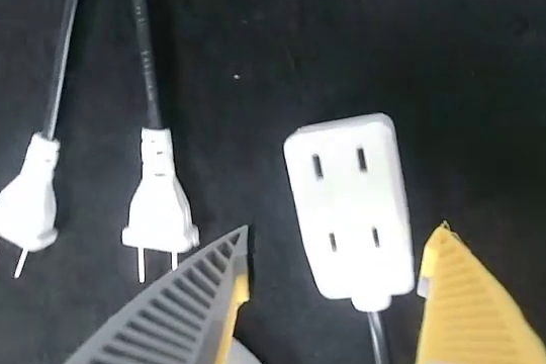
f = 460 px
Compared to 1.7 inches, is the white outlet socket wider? No.
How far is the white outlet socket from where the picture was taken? 5.2 inches.
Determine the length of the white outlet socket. 2.3 inches.
